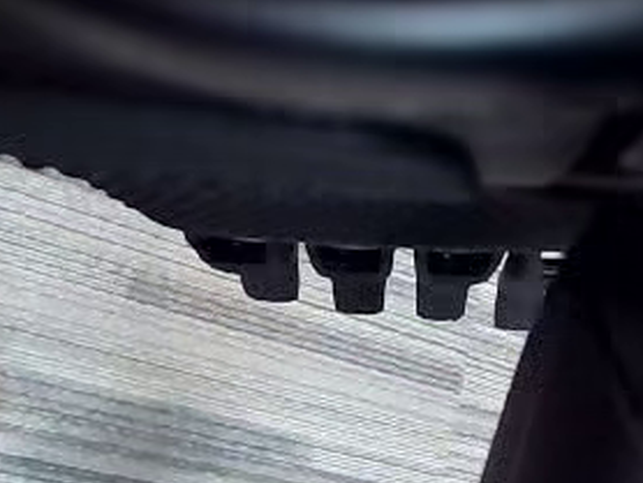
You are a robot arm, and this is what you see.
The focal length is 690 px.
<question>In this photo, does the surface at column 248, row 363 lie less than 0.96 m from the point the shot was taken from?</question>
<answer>Yes</answer>
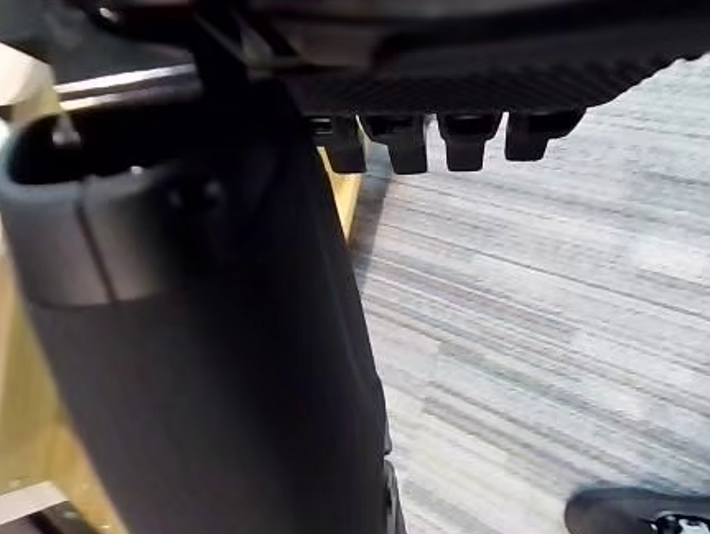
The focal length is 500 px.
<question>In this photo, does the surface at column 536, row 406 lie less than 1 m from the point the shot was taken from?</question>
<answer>Yes</answer>
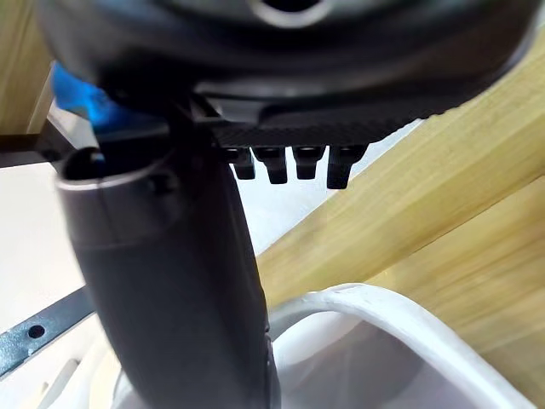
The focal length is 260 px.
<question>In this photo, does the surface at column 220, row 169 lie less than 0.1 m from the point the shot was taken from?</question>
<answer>Yes</answer>
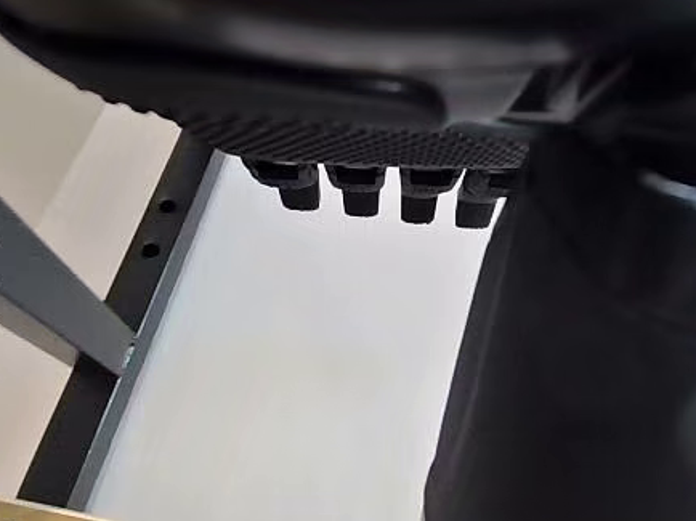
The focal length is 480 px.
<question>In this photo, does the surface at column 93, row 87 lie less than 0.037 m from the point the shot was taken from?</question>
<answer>No</answer>
